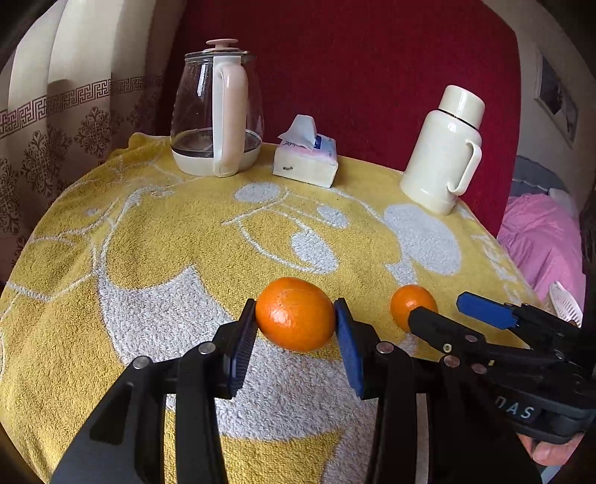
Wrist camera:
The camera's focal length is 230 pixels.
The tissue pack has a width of 86 mm.
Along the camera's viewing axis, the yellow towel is 192 mm out.
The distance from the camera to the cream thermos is 306 mm.
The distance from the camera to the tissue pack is 313 mm.
